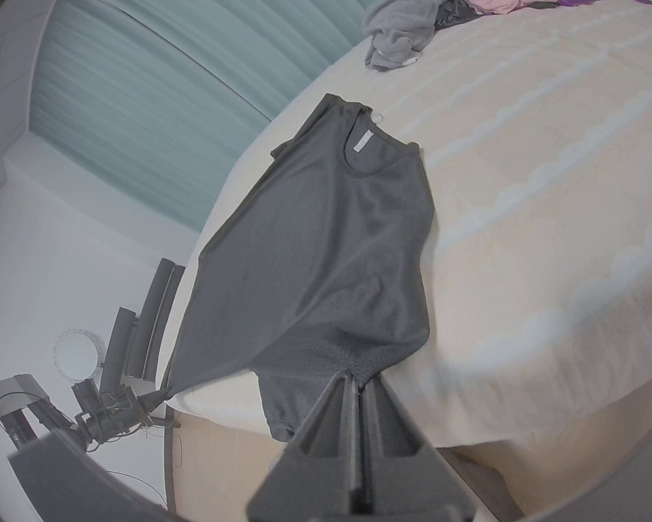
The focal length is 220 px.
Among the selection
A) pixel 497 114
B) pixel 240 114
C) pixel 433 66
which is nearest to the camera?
pixel 497 114

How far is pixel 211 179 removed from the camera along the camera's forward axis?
193.5 cm

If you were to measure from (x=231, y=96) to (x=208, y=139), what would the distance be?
0.43 meters

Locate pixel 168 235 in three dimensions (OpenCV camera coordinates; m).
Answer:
(-1.802, -0.281, 2.228)

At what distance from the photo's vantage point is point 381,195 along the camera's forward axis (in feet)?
0.60

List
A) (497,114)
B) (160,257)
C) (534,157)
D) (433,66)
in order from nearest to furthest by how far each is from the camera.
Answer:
(534,157) < (497,114) < (433,66) < (160,257)

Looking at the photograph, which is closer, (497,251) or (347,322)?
(497,251)

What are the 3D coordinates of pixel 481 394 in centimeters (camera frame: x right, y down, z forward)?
(7.6, 6.8, 8.3)

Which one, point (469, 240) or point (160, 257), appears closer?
point (469, 240)

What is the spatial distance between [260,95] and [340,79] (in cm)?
108.8

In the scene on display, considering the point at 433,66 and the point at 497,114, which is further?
the point at 433,66

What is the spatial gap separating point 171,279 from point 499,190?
2.58 meters

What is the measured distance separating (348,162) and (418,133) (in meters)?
0.09

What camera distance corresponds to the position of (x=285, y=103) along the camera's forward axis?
1.35m

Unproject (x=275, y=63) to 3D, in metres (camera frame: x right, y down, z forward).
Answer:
(-0.369, -1.281, 1.123)

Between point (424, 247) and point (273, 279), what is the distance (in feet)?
0.58

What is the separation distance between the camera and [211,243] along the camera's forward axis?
0.58 m

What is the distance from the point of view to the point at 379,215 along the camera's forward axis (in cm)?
17.2

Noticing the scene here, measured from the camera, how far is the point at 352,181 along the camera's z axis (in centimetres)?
22.6

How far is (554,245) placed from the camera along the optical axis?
78 mm

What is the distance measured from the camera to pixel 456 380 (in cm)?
9.2

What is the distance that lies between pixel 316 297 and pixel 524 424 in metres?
0.17

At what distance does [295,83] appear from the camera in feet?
4.05
